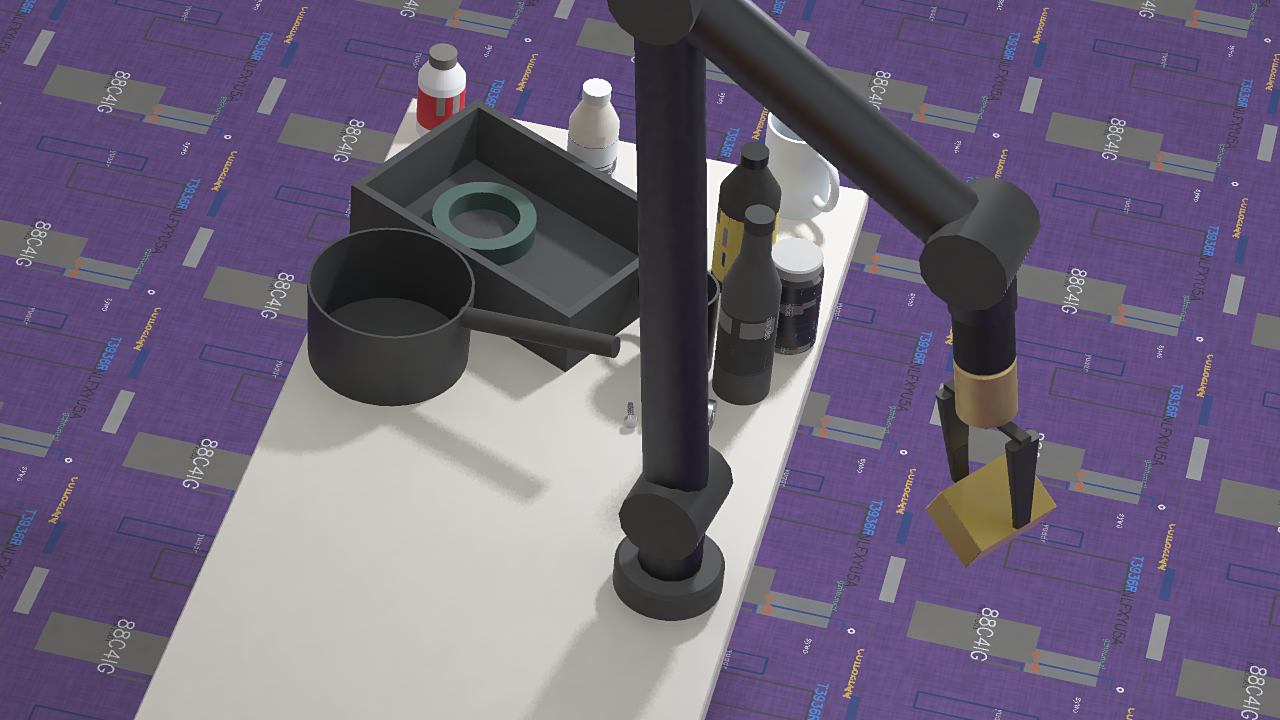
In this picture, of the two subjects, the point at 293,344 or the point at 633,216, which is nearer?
the point at 633,216

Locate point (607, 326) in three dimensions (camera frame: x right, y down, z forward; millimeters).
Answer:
(-34, -35, 4786)

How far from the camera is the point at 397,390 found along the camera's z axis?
15.391 feet

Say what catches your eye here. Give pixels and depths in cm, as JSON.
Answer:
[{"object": "box", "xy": [983, 512], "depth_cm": 427.7}, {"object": "pot", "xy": [407, 318], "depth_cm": 480.0}]

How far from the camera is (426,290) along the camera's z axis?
4805 mm

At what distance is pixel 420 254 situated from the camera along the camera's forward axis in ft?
15.676

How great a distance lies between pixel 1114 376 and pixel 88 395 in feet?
4.156

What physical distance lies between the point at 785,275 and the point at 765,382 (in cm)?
11.1

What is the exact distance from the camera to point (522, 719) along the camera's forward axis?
14.419ft

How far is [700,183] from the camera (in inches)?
165.21

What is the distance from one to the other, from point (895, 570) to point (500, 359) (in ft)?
2.891

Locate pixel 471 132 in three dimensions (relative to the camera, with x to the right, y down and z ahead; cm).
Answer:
(-18.0, -24.3, 496.7)

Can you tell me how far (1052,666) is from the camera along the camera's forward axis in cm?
538.7

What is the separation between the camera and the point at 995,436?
18.614 feet

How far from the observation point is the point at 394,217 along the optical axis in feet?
15.821

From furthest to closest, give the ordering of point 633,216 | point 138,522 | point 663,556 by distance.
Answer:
point 138,522 > point 633,216 > point 663,556

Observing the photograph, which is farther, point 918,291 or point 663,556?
point 918,291

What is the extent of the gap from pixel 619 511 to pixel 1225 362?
1563mm
